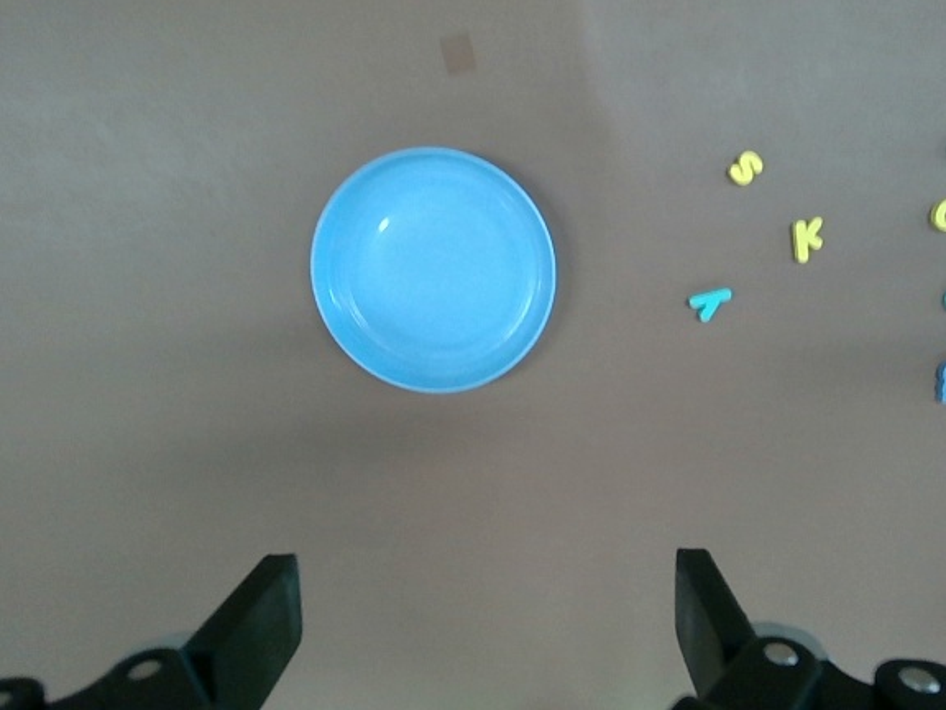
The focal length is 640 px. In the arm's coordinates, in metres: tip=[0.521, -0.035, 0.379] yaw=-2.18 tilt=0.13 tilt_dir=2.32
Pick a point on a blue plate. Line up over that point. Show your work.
Blue plate: pixel (432, 257)
Spot straight below the gripper: (530, 300)
Gap right in the image ~ -0.080 m
Gap up in the image ~ 0.037 m
Image right, in the arm's axes = (cos(yaw), sin(yaw)) = (cos(-2.18), sin(-2.18)) = (-0.572, -0.820)
Image up, in the arm's axes = (-sin(yaw), cos(yaw)) = (0.820, -0.572)
Move = gap right * image right + gap up * image up = -0.080 * (-0.572, -0.820) + 0.037 * (0.820, -0.572) = (0.076, 0.044) m
Target = tip + move = (0.521, -0.035) + (0.076, 0.044) = (0.597, 0.009) m
Distance to move = sqrt(0.076**2 + 0.044**2) = 0.088 m
Already lined up (within 0.02 m)? 0.088 >= 0.02, so no
